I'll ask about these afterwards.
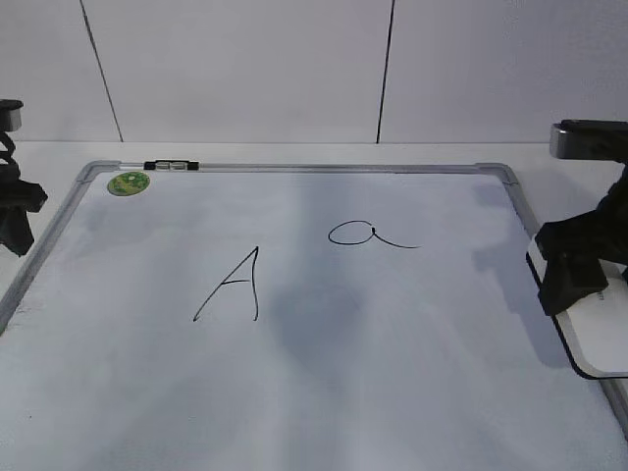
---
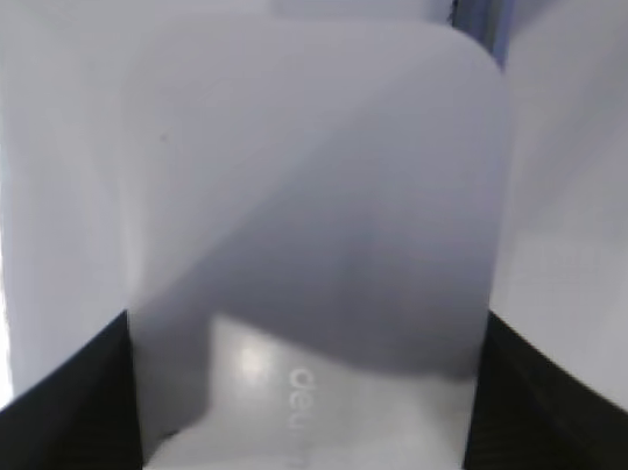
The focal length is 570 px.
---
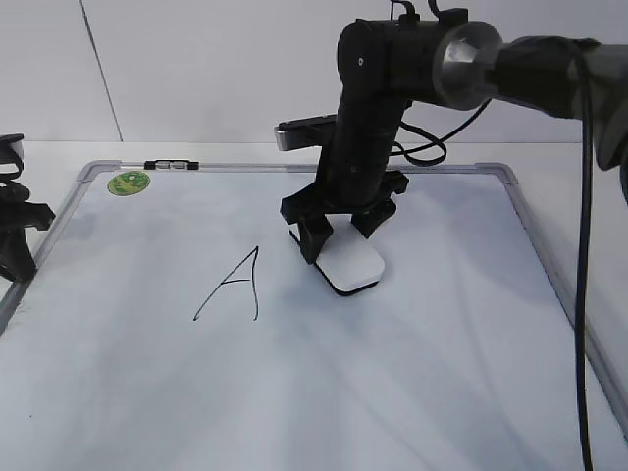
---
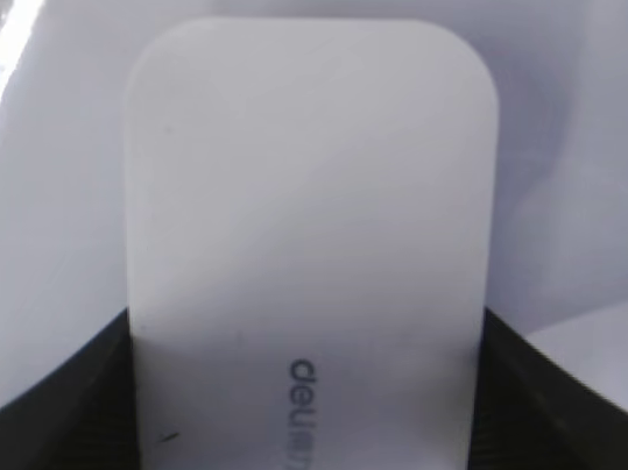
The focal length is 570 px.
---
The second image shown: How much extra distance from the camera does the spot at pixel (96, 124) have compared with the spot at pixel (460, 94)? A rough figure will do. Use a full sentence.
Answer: Relative to the camera, the spot at pixel (96, 124) is deeper than the spot at pixel (460, 94) by 0.11 m.
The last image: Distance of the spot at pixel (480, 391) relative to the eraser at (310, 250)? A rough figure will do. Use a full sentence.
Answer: Measured point to point, the eraser at (310, 250) and the spot at pixel (480, 391) are 0.04 m apart.
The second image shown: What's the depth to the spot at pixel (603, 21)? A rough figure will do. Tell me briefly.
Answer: The depth of the spot at pixel (603, 21) is 0.18 m.
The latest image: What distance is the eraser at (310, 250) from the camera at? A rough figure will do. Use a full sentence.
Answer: Looking through the camera, the eraser at (310, 250) is about 0.10 m away.
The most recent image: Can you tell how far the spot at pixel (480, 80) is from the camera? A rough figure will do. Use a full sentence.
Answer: Measured from the camera, the spot at pixel (480, 80) is 0.09 m away.
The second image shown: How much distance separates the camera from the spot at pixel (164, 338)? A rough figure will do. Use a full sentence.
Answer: The spot at pixel (164, 338) appears at a camera distance of 0.10 m.
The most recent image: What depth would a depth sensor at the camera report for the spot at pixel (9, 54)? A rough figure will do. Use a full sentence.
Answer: Looking through the camera, the spot at pixel (9, 54) is about 0.14 m away.
